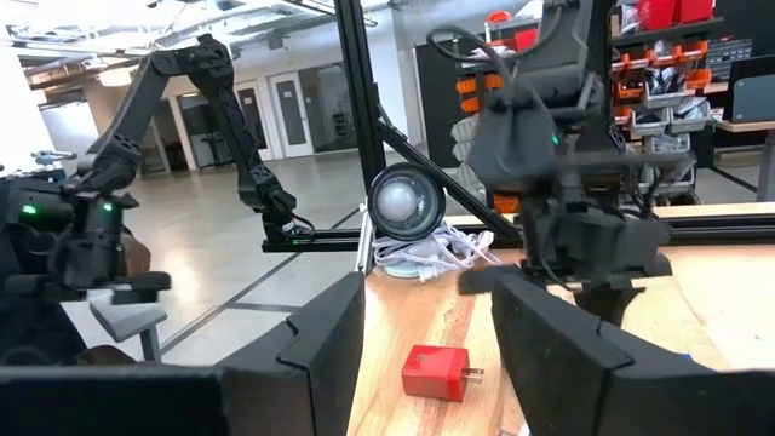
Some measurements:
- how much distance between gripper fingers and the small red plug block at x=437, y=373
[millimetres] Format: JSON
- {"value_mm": 278}
